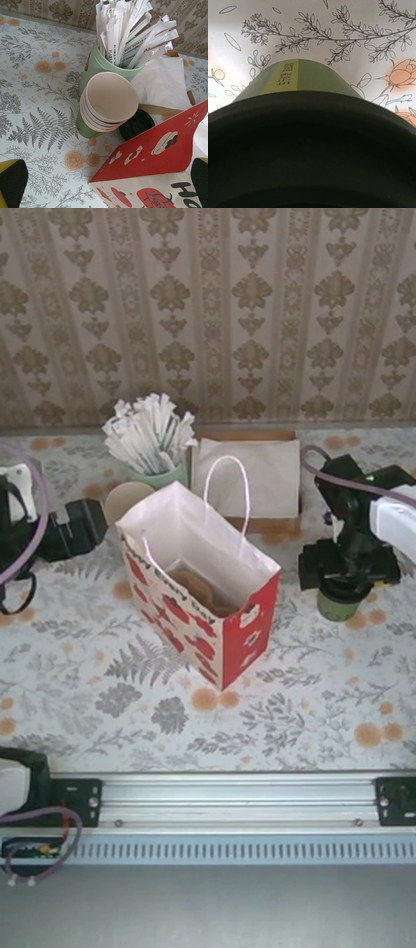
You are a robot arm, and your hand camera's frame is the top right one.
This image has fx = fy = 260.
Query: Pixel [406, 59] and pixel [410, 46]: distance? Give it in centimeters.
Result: 0.8 cm
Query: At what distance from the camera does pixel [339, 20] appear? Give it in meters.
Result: 0.152 m
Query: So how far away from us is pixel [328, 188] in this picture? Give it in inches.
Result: 1.9 in
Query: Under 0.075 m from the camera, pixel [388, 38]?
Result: No
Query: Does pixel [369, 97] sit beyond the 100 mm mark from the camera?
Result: Yes
